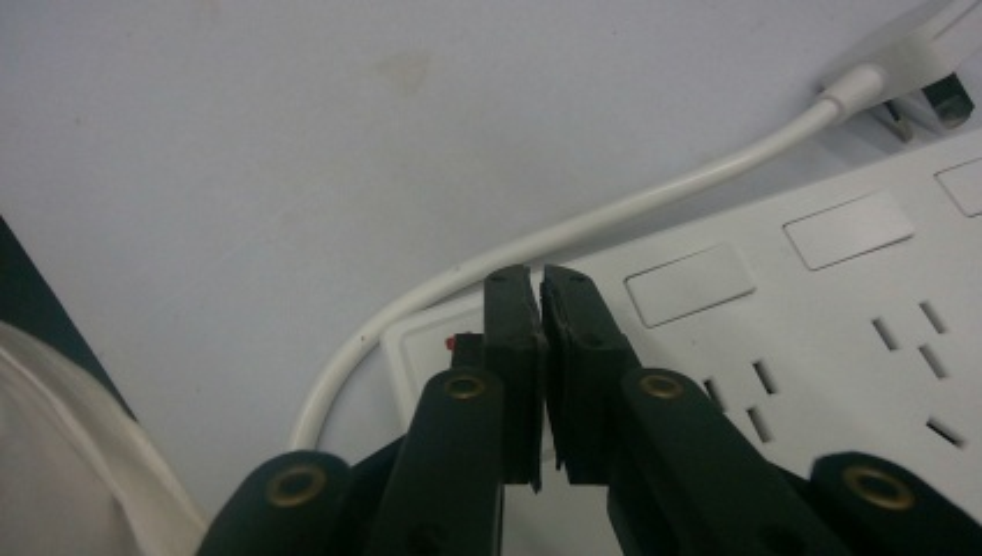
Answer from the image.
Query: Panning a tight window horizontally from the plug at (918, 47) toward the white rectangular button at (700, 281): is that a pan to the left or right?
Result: left
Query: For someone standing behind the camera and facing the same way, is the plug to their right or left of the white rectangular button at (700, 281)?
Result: right
